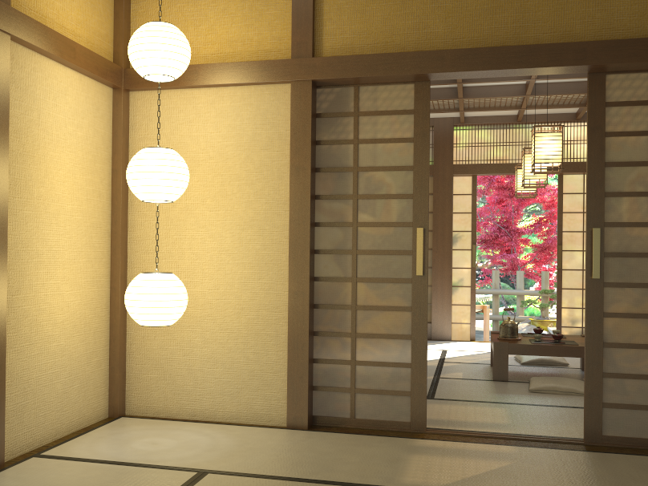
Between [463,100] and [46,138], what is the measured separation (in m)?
5.39

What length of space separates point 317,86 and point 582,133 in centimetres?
577

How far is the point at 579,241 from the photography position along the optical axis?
9462mm

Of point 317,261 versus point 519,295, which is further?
point 519,295

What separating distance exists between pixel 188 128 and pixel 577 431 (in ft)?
10.5

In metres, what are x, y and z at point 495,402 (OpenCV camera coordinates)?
(1.31, 1.22, 5.49)

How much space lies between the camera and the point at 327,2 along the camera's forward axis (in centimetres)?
460

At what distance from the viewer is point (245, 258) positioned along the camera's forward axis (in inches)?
184

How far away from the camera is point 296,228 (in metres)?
4.55

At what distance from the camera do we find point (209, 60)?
15.6ft

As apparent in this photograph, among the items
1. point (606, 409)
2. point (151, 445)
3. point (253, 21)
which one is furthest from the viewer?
point (253, 21)

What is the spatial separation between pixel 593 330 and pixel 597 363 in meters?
0.20

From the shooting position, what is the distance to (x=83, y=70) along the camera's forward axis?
170 inches

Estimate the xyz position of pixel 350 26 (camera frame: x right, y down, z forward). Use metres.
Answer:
(0.17, -1.38, 4.56)

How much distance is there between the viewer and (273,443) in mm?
4119

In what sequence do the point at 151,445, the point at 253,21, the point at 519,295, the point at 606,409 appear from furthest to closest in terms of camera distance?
1. the point at 519,295
2. the point at 253,21
3. the point at 606,409
4. the point at 151,445

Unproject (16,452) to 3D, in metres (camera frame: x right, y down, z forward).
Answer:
(-1.66, 1.13, 3.76)

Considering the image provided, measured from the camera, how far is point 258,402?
4.63 meters

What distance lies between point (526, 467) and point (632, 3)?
270 centimetres

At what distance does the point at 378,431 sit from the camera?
4.51m

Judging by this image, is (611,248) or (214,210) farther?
(214,210)

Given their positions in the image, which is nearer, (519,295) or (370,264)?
(370,264)

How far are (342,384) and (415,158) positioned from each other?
1.54 m
